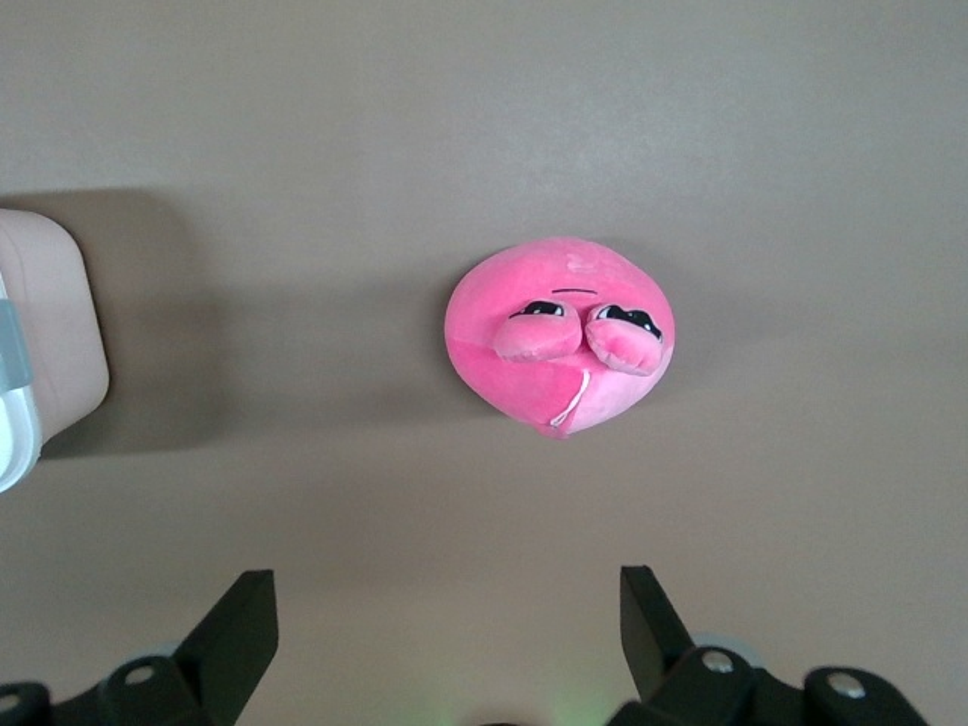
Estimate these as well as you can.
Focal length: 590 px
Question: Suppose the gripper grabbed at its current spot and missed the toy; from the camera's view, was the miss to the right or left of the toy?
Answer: left

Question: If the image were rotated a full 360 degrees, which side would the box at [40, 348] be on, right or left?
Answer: left

